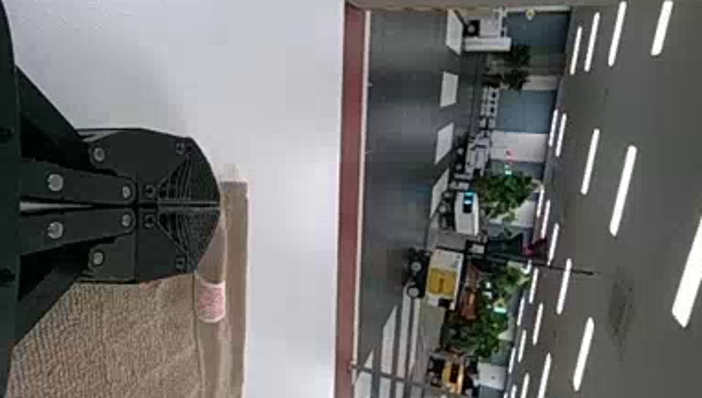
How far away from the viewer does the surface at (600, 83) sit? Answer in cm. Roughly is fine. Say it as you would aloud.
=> seven hundred eighty-five centimetres
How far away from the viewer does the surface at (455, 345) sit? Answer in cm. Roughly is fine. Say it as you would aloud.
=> one thousand thirteen centimetres
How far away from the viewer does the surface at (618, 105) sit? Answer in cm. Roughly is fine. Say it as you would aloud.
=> six hundred thirty-nine centimetres
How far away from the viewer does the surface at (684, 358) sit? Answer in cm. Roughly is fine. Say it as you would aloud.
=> three hundred thirty-two centimetres
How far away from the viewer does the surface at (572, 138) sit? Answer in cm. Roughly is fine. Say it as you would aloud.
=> nine hundred ninety-eight centimetres
